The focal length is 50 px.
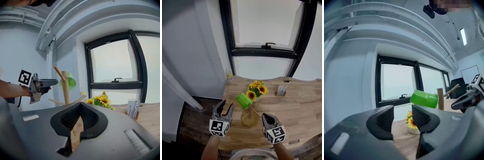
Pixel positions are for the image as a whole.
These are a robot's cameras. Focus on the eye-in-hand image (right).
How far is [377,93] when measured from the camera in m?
0.628

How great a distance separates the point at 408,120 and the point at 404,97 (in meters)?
0.625

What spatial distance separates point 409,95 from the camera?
943 mm

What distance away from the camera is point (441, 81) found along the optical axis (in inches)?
65.91

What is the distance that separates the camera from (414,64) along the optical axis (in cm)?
109.1

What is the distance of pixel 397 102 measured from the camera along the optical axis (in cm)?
75.0

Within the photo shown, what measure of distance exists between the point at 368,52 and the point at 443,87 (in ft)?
8.277

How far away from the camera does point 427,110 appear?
0.075 m

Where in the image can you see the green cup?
[424,98]

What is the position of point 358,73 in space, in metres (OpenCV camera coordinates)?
(-0.474, -0.073, 0.364)

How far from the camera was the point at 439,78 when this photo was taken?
65.54 inches

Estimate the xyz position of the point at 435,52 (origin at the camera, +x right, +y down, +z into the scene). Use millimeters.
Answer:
(895, -770, 1119)

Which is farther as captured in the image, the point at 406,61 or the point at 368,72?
the point at 406,61

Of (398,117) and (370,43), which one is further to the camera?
(398,117)

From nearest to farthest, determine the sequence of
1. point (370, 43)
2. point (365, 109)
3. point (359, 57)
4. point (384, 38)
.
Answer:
point (365, 109)
point (359, 57)
point (370, 43)
point (384, 38)

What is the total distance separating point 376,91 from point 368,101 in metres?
0.279

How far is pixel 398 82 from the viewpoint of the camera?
905 mm

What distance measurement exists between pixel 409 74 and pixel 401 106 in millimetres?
686
